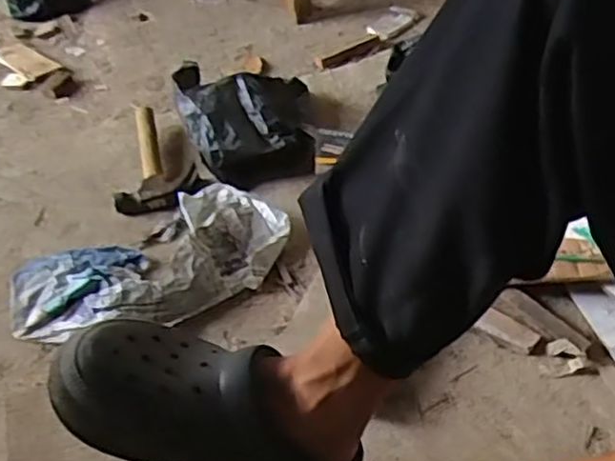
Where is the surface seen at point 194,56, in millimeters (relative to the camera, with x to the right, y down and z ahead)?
(-213, -333, 1401)

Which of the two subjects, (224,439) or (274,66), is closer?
(224,439)

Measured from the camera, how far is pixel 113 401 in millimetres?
541

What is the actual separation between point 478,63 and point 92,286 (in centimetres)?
64.7

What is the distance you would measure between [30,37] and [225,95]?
660mm

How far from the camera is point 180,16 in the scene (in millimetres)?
1495

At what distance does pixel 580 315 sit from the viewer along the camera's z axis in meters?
0.813

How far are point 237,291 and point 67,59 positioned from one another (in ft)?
2.517

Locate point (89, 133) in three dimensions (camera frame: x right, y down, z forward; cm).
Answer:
(-36.2, -16.0, 122.7)

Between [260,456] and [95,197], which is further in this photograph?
[95,197]

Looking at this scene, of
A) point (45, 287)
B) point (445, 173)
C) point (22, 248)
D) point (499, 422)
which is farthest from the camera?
point (22, 248)

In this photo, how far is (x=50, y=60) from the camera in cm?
141.3

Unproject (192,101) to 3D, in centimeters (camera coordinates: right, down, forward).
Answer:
(-16.8, -18.9, 107.0)

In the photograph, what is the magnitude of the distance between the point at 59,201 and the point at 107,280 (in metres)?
0.250

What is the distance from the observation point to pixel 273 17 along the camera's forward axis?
4.784 ft

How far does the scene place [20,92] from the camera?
136.4cm

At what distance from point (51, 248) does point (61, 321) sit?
0.551 ft

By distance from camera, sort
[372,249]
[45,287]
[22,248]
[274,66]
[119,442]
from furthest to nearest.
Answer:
[274,66] > [22,248] > [45,287] > [119,442] > [372,249]

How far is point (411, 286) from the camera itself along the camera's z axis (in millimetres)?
463

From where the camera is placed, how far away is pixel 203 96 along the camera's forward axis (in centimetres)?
105.9

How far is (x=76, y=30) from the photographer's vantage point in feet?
4.951

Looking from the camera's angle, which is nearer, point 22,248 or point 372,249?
point 372,249

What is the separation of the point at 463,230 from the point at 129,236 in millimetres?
693
